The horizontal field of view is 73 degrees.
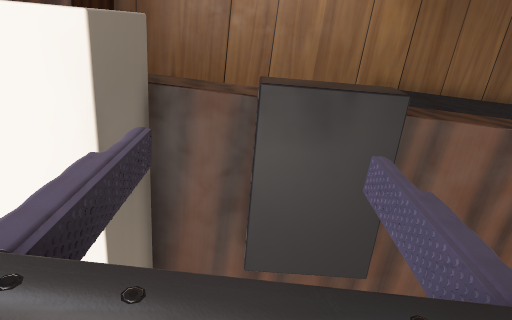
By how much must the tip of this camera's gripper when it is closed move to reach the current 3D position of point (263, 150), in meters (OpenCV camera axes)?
(0.003, -0.009, 0.082)

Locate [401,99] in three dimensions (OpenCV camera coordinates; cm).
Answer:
(11.5, -4.8, 27.5)

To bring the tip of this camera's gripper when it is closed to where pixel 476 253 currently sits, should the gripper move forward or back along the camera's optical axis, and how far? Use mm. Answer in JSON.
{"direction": "back", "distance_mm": 89}

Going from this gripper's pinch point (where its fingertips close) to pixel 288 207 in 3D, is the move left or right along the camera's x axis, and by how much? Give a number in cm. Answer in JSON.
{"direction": "right", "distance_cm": 2.6}

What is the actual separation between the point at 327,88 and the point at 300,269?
0.173 metres

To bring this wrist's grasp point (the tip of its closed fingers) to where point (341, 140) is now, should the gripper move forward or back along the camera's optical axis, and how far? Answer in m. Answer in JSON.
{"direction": "forward", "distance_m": 0.079}

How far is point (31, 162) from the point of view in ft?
0.721

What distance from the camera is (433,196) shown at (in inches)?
6.32

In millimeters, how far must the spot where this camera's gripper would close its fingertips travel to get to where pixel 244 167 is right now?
132

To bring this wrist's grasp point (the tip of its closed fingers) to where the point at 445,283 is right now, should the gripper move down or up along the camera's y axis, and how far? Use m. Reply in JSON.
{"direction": "down", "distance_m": 0.042}

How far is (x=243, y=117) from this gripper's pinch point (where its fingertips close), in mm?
121

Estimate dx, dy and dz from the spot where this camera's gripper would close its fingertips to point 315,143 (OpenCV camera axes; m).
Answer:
(0.046, -0.014, 0.080)

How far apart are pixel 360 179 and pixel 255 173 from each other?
0.090 meters

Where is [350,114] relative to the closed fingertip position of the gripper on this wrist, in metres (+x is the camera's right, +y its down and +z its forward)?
(0.073, -0.037, 0.071)

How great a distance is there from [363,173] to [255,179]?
9.2cm

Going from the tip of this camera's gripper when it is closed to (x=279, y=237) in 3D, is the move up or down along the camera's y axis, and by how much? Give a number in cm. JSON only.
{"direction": "down", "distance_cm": 7.1}

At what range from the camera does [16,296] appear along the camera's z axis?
0.213 feet

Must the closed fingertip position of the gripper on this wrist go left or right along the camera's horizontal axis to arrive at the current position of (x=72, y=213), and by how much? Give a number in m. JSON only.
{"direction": "left", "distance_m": 0.063}

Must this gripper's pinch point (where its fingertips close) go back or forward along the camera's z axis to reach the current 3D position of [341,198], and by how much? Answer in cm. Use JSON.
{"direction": "forward", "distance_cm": 9.9}

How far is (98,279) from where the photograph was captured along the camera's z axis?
71 mm
